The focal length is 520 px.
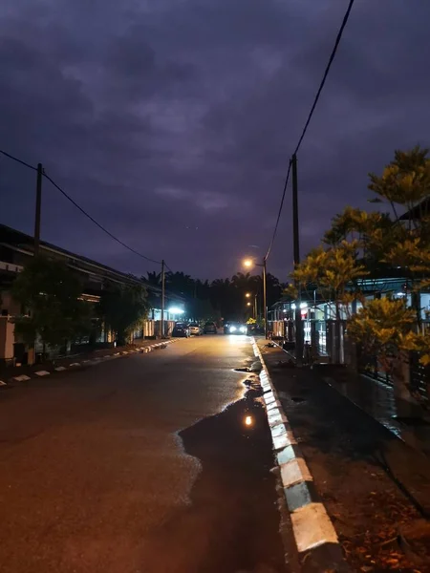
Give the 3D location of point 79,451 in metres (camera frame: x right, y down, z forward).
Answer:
(-1.94, 2.36, 7.45)

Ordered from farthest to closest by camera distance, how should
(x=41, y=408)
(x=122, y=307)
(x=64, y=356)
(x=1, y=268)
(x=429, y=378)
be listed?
(x=122, y=307) > (x=64, y=356) > (x=1, y=268) > (x=41, y=408) > (x=429, y=378)

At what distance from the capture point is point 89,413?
10.4 m

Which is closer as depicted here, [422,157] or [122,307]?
[422,157]

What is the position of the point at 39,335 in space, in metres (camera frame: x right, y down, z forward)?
(-6.84, 1.92, 20.25)

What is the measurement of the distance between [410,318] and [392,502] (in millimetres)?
1983

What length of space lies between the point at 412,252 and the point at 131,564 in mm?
3375

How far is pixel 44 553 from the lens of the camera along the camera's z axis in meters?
4.21

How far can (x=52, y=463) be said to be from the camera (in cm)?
680

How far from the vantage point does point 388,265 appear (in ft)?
18.5

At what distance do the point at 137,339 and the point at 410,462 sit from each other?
42.1m

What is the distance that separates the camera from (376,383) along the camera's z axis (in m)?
14.1

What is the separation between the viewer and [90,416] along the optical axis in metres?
10.1

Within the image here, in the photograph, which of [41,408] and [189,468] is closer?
[189,468]

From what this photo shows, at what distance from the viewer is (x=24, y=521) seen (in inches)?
191

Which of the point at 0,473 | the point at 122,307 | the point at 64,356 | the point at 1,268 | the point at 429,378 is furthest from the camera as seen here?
the point at 122,307

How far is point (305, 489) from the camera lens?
19.0 feet

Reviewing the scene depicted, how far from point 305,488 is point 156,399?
704cm

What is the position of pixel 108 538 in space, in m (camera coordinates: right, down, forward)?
(-0.92, 2.18, 4.50)

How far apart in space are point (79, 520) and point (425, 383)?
6298 millimetres

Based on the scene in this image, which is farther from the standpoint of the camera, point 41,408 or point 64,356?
point 64,356

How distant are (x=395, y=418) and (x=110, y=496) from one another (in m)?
5.72

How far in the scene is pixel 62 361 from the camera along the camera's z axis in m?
24.1
